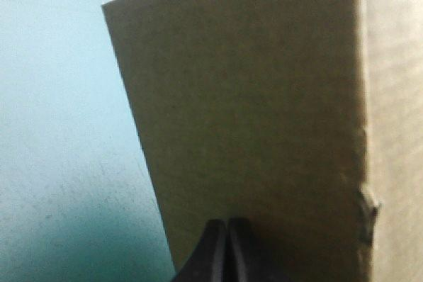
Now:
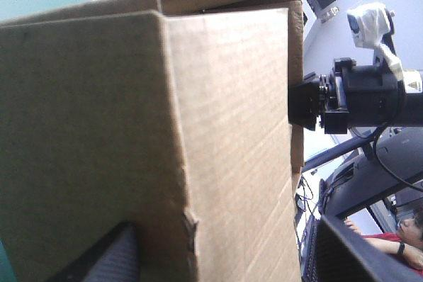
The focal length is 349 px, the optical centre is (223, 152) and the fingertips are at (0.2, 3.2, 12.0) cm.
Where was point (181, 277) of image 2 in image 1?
[336, 281]
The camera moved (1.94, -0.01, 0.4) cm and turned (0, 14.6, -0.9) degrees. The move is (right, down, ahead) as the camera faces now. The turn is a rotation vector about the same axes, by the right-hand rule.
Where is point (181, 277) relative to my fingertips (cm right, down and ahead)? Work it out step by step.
In image 1: (336, 281)
Lens distortion: small
Corrected for the turn = (336, 281) rotated by (0, -14.6, 0.9) degrees = (241, 276)
Disparity in x = 241 - 181 = 60 px
Pixels from centre = 241 - 223 = 18 px
Depth = (focal length · move right - pixels from centre · move ahead) / disparity = (349 · 1.94 - 18 · 0.4) / 60 = (677.06 - 7.2) / 60 = 669.86 / 60 = 11.2 cm
Right of the camera = (x - centre x) · depth / focal length = (181 - 223) · 11.2 / 349 = -1.3 cm
Down from the camera = (y - centre y) · depth / focal length = (277 - 152) · 11.2 / 349 = 4.0 cm
From the fingertips = (right, down, depth) - fingertips = (-1.3, 4.0, 11.2) - (0.2, 3.2, 12.0) = (-1.5, 0.8, -0.8) cm
Between the fingers? yes
